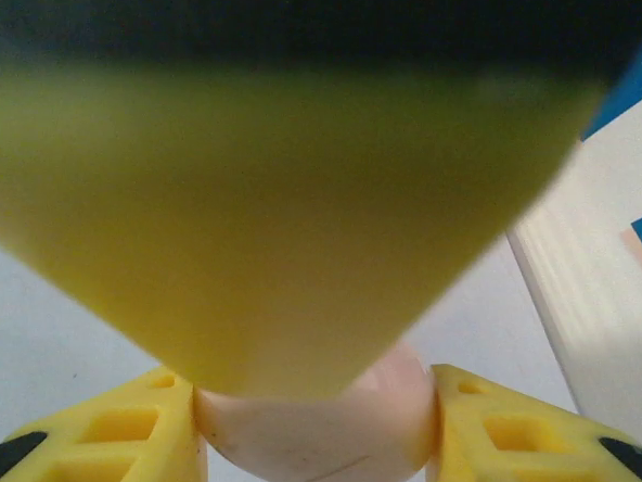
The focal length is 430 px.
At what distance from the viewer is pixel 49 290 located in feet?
0.893

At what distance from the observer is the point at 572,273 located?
1.755 ft

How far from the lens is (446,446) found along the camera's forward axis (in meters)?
0.073

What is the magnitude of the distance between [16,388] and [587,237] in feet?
1.920

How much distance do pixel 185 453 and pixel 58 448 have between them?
0.061 ft

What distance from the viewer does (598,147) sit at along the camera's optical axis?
53.0 cm

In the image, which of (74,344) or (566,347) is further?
(566,347)

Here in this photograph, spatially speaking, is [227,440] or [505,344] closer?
[227,440]

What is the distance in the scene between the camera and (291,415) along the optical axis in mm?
70

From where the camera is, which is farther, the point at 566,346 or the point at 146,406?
the point at 566,346

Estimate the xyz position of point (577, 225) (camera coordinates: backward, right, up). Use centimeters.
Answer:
(-53.8, 32.3, 2.0)

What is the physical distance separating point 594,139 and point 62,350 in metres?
0.606

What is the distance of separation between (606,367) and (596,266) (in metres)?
0.116

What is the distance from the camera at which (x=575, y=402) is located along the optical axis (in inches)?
19.93

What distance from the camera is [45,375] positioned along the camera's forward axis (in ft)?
0.817

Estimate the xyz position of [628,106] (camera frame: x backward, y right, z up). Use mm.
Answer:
(-506, 366, 160)

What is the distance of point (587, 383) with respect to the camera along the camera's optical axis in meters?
0.501

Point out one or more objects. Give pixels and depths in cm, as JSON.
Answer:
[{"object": "pale pink charging case", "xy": [316, 444], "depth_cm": 7.1}]
